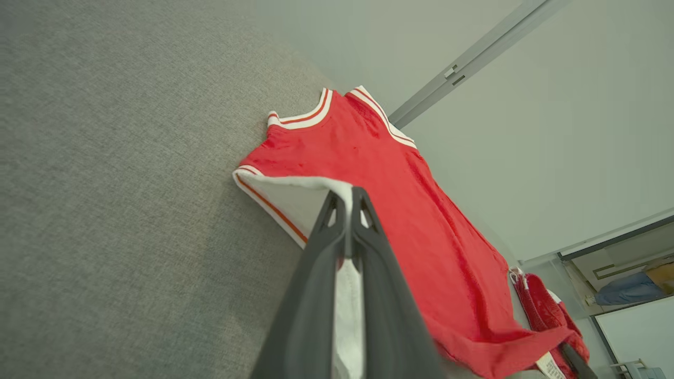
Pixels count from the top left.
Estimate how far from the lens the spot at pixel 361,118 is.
Measured from the camera, the spot at pixel 361,118 is 14.0 inches away.
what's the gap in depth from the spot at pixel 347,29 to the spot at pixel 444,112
The spot at pixel 444,112 is more remote from the camera than the spot at pixel 347,29 by 4.9 inches.
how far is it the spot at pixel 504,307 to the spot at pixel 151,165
Straight-line distance, the spot at pixel 504,307 to the spot at pixel 151,165: 17.5 inches.
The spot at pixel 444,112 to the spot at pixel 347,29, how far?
Straight-line distance, the spot at pixel 444,112 to the spot at pixel 347,29: 13.6 inches.
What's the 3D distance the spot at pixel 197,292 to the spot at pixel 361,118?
Between the spot at pixel 197,292 and the spot at pixel 361,118, the distance is 11.3 inches.
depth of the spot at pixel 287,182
Looking through the camera, the spot at pixel 287,182 is about 5.2 inches away.
